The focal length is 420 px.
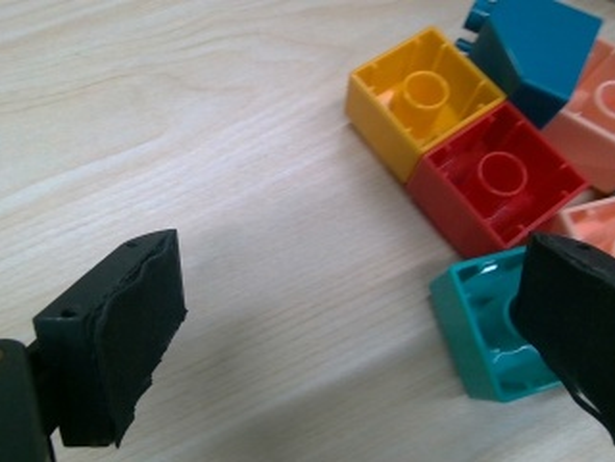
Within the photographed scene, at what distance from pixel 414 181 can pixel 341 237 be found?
0.027 m

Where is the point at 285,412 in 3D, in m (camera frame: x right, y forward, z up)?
(-0.006, 0.109, -0.048)

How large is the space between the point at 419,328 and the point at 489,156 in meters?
0.050

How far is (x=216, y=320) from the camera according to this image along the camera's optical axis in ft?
0.386

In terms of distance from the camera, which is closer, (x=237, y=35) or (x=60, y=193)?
(x=60, y=193)

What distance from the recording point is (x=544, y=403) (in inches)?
4.34

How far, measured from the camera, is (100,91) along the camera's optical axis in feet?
0.470

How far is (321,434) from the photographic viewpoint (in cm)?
10.8

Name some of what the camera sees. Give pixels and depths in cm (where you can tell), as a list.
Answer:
- blue brick [537,49]: 11.1 cm
- teal brick [479,333]
- yellow brick [421,95]: 12.3 cm
- red brick [496,189]: 11.6 cm

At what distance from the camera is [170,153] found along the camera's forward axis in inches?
5.32

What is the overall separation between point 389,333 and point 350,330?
0.035 feet

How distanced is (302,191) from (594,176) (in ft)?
0.288

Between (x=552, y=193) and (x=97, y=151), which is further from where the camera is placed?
(x=97, y=151)

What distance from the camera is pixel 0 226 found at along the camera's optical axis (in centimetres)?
12.7

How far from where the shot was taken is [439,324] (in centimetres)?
11.7

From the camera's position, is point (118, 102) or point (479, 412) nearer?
point (479, 412)

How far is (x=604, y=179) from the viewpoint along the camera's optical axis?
121 millimetres

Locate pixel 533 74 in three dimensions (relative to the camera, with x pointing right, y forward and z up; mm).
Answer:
(59, 108, 41)
